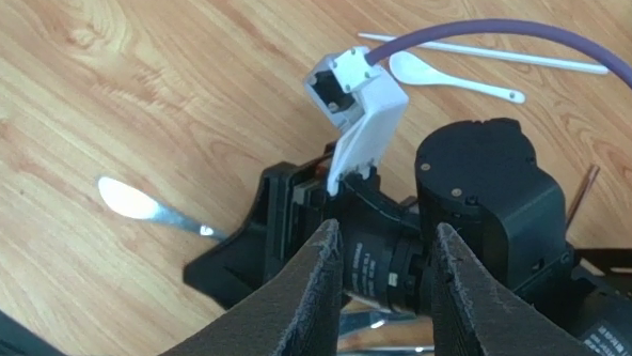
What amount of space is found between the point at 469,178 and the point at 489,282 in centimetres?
20.0

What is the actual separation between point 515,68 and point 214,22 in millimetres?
251

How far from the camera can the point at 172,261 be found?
1.601ft

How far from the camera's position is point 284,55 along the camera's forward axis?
52.2cm

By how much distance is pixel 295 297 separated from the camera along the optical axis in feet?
0.339

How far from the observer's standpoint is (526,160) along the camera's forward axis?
0.304 metres

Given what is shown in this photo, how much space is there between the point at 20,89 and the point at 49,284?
12.9 centimetres

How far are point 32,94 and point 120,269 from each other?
0.129 metres

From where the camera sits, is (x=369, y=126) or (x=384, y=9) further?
(x=384, y=9)

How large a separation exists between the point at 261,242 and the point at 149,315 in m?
0.122

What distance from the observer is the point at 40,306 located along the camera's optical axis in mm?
464

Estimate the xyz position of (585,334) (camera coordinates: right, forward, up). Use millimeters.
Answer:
(124, 310, -72)

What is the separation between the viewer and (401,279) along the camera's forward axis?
37.1 cm

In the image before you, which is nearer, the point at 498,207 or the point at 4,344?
the point at 498,207

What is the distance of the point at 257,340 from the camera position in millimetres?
87

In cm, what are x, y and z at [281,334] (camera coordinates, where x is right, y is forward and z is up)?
(-0.4, 8.9, -2.0)

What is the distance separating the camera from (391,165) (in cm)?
53.6

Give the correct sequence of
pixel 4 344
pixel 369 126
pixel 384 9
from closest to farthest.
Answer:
pixel 369 126, pixel 4 344, pixel 384 9

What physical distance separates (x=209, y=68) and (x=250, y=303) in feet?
1.383

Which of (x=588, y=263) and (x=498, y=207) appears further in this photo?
(x=588, y=263)

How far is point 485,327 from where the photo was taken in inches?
3.54

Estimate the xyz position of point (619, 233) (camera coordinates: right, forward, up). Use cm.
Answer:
(26.7, 58.4, -4.9)

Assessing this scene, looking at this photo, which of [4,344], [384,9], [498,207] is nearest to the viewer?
[498,207]
